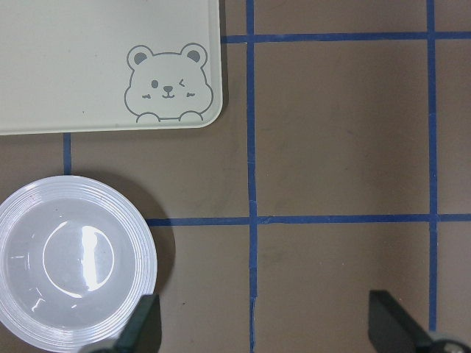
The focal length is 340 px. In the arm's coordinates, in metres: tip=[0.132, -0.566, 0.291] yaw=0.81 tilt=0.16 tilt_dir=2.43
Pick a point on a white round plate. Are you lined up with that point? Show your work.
White round plate: pixel (79, 257)
Spot straight below the gripper: (249, 230)
Gap right in the image ≈ -0.224 m
Gap up in the image ≈ -0.031 m
Image right, in the arm's axes = (cos(yaw), sin(yaw)) = (cos(0.81), sin(0.81)) = (0.689, 0.724)
Image up, in the arm's axes = (-sin(yaw), cos(yaw)) = (-0.724, 0.689)
Move = gap right · image right + gap up · image up = -0.224 · (0.689, 0.724) + (-0.031) · (-0.724, 0.689) = (-0.132, -0.184) m
Goal = tip + move = (0.132, -0.566) + (-0.132, -0.184) = (0.000, -0.750) m
Length of the move = √((-0.132)² + (-0.184)²) = 0.226 m
Lined up (within 0.02 m)? 0.226 ≥ 0.02, so no
